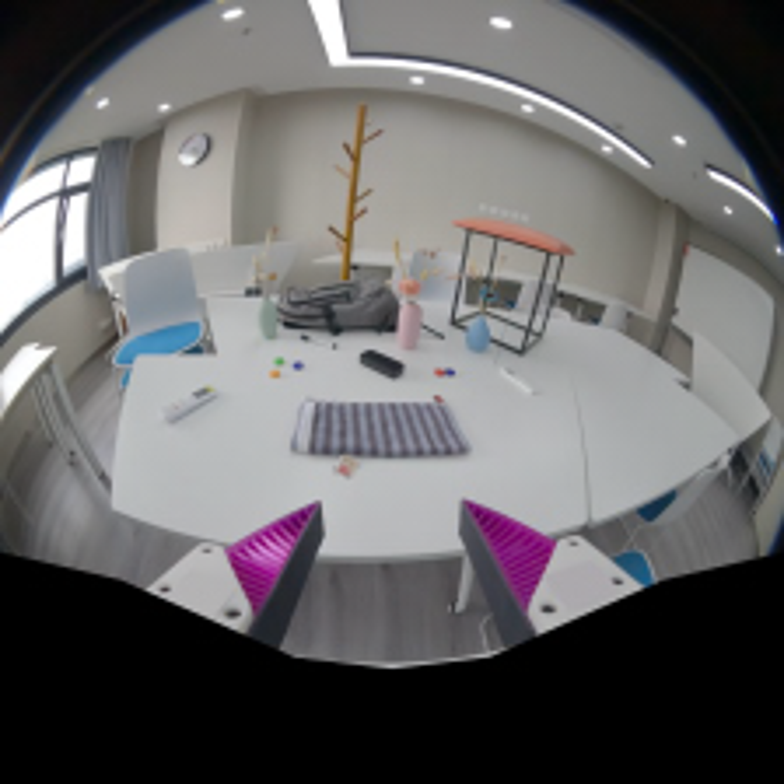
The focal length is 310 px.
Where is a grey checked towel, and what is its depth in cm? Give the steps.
Location: (379, 428)
Edge pixels: (295, 428), (456, 428)
Size in the image = 456 - 295 = 161 px
Actual size ≈ 35.1 cm
Distance from the camera = focal length * actual size / size in the image = 310 * 35.1 / 161 = 67.6 cm
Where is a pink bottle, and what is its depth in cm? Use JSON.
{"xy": [407, 320], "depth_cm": 96.4}
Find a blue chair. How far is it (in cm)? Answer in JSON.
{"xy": [155, 344], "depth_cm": 99.8}
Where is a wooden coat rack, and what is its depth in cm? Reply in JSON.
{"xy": [355, 176], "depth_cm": 126.3}
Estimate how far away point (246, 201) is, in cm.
236.3
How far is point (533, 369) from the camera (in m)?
1.013
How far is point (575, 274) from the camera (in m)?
3.054
